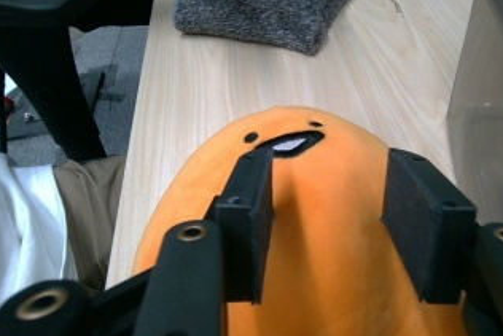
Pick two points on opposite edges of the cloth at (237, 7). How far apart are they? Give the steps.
Actual size ≈ 16.8 cm
Edges: (175, 7), (343, 7)
Apparent size = 343 − 175 = 168 px
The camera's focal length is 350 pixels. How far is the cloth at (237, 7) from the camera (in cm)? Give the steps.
Depth = focal length × actual size ÷ apparent size = 350 × 16.8 ÷ 168 = 35.0 cm
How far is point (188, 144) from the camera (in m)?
0.267
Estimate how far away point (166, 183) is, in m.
0.246
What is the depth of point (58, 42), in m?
0.396
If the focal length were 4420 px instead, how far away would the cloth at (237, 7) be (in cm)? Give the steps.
Depth = focal length × actual size ÷ apparent size = 4420 × 16.8 ÷ 168 = 442.0 cm
